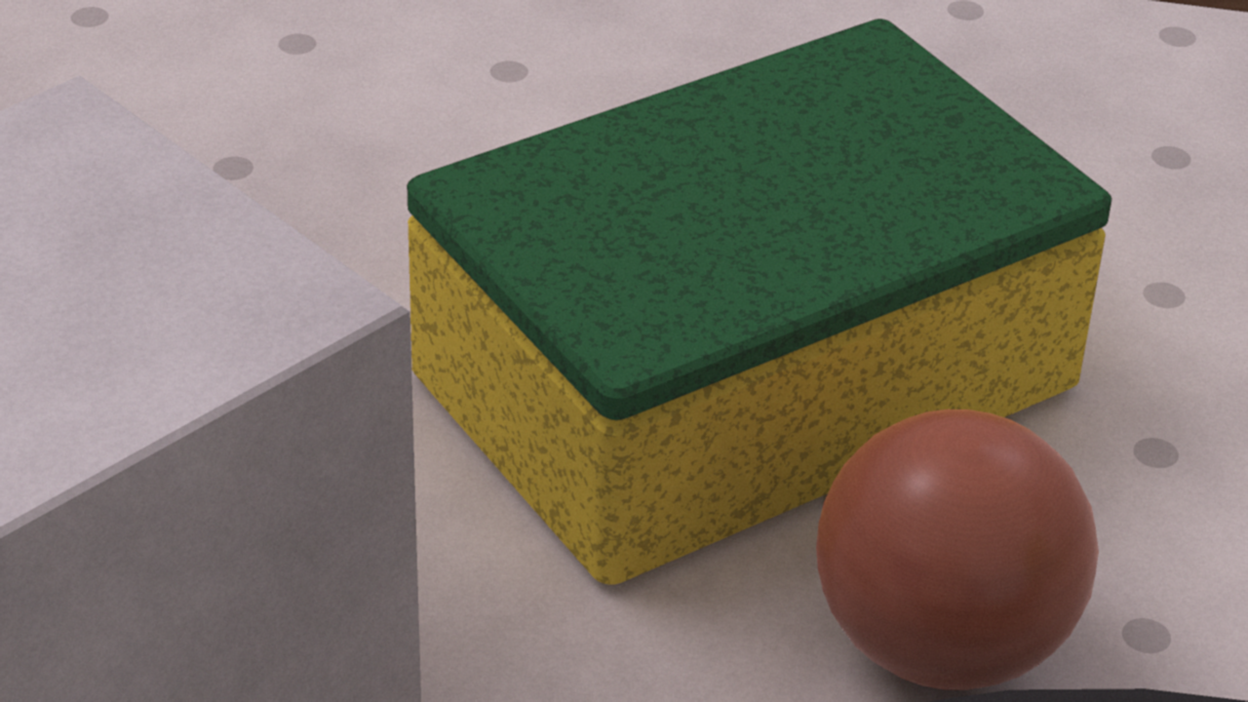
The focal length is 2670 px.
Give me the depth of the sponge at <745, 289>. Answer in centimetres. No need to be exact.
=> 39
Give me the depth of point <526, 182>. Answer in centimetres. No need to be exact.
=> 41
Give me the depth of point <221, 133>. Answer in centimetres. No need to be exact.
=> 49
